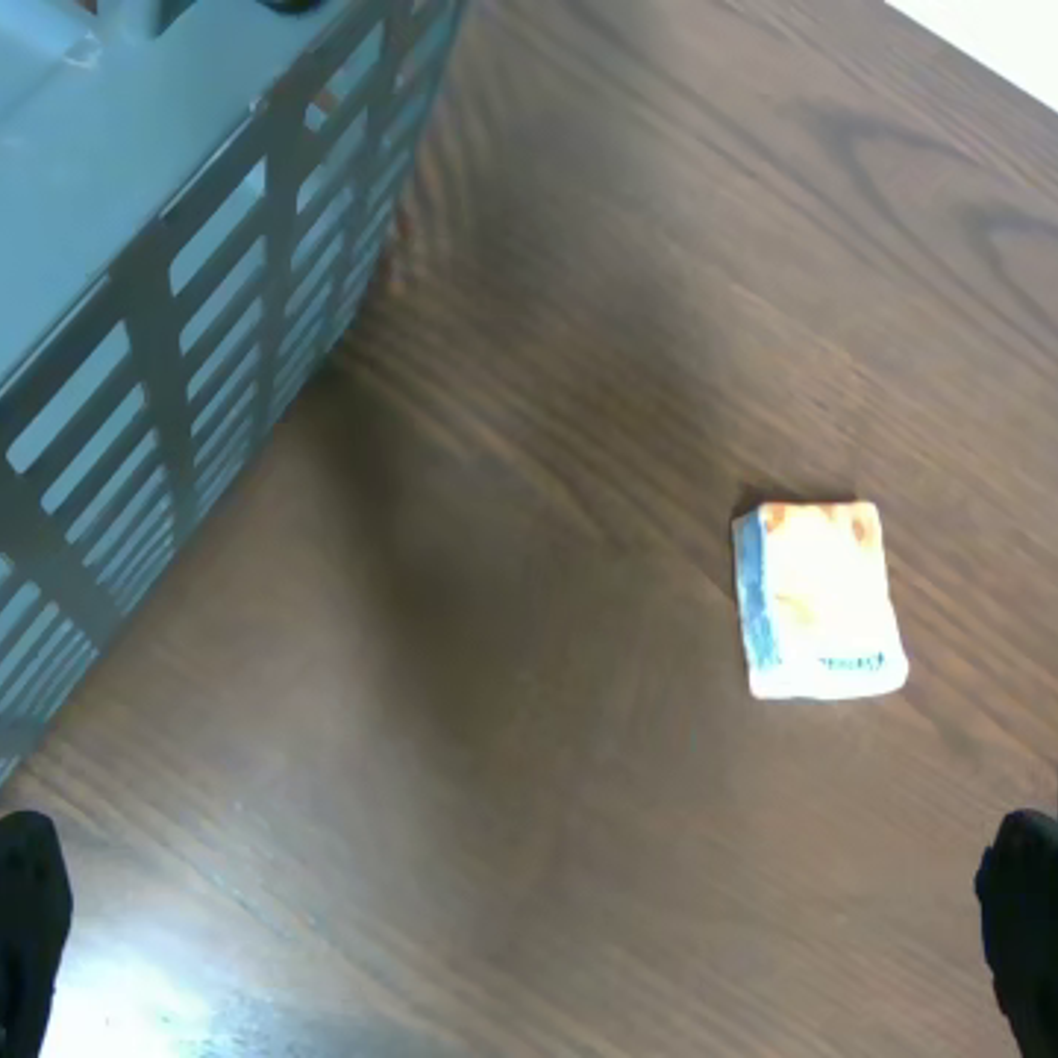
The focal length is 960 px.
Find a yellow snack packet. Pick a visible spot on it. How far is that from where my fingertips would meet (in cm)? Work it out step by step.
Where the fingertips would meet: at (506, 869), depth ~ 9.5 cm
Yellow snack packet: at (824, 656), depth ~ 36.1 cm
Ahead = object depth - fingertip depth = 36.1 - 9.5 = 26.6 cm
Right of the fingertips ~ 11.7 cm
Down from the fingertips ~ 1.4 cm
Total distance = sqrt(ahead**2 + right**2 + down**2) = sqrt(26.6**2 + 11.7**2 + 1.4**2) = 29.1 cm
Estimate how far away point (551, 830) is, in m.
0.347
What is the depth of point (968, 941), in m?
0.370
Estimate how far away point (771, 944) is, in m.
0.354
